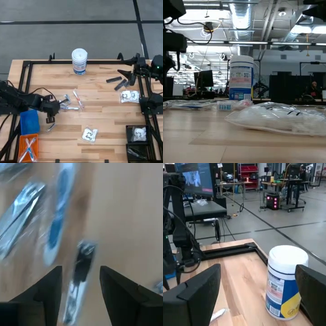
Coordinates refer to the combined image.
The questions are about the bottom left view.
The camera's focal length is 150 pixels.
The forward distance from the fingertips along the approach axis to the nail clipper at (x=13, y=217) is 1.7 in.
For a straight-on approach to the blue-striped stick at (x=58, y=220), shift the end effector 0.9 in left and 1.2 in up.
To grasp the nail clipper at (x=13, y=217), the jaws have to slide left.
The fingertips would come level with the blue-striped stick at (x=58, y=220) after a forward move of 1.7 in.
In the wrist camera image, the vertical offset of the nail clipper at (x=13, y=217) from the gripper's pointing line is 1.3 in up.
